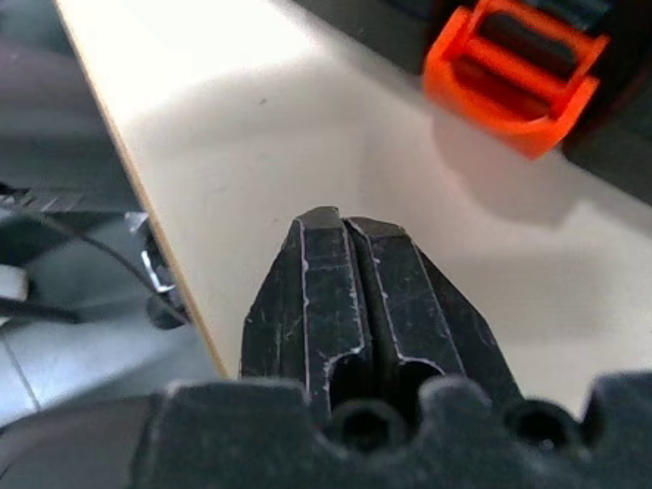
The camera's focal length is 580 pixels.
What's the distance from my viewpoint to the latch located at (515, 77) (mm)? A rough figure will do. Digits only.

108

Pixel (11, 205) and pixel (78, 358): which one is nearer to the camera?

pixel (11, 205)

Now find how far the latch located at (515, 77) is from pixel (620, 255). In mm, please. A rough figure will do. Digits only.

52

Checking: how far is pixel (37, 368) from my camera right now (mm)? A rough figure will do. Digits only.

936

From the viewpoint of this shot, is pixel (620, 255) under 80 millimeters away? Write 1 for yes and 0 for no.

0

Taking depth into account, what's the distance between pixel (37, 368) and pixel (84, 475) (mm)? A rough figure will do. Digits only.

797

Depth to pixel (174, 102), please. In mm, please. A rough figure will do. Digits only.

147

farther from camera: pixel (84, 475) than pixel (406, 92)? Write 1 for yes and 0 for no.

1

